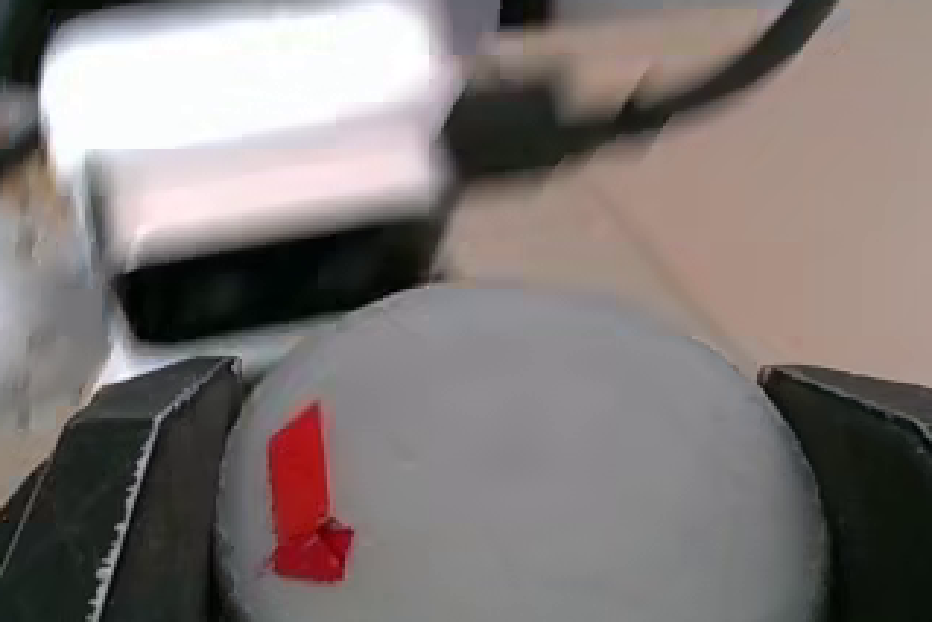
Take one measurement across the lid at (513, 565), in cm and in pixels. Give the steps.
Actual size ≈ 4.5 cm
Edges: (220, 565), (828, 565)
Size in pixels = 828 − 220 = 608 px
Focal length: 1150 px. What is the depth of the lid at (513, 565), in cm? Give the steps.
Distance from the camera = focal length × actual size ÷ size in pixels = 1150 × 4.5 ÷ 608 = 8.5 cm
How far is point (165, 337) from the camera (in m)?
0.16
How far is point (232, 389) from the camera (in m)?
0.10
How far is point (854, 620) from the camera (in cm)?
8.4
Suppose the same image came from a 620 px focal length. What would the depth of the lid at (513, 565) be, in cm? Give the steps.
Distance from the camera = focal length × actual size ÷ size in pixels = 620 × 4.5 ÷ 608 = 4.6 cm
